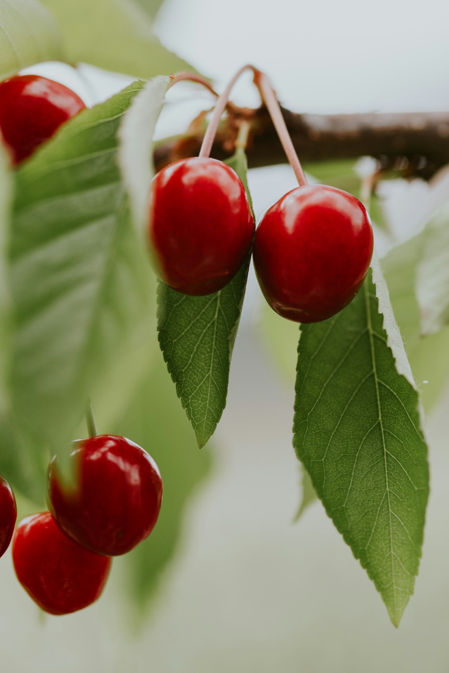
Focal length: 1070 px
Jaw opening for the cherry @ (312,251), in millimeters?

About 22 millimeters across.

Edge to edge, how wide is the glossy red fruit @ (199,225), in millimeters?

19 millimeters or so.

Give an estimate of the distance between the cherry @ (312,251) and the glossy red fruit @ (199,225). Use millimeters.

Straight line: 23 millimeters.

